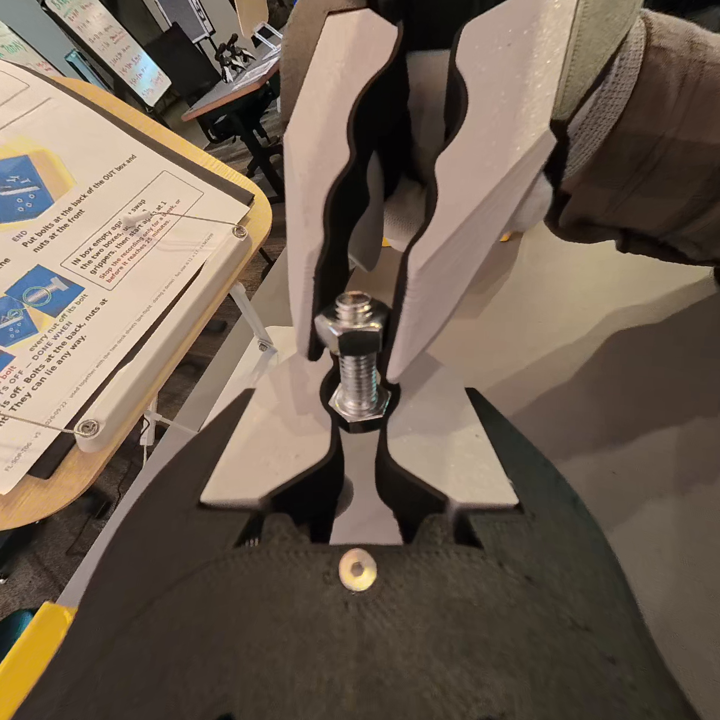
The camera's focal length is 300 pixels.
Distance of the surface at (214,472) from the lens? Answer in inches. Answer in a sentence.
The surface at (214,472) has a depth from the camera of 3 inches.

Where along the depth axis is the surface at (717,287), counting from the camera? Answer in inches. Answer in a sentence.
The camera is separated from the surface at (717,287) by 10 inches.

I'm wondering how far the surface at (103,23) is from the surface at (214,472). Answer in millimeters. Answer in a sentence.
A straight line from the surface at (214,472) to the surface at (103,23) would be 1787 millimeters long.

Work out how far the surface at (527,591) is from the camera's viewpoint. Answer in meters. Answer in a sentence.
Seen from the camera, the surface at (527,591) lies at a depth of 0.05 meters.

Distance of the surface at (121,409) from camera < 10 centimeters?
no

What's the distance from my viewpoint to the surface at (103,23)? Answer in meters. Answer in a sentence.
The estimated depth of the surface at (103,23) from the camera is 1.06 meters.

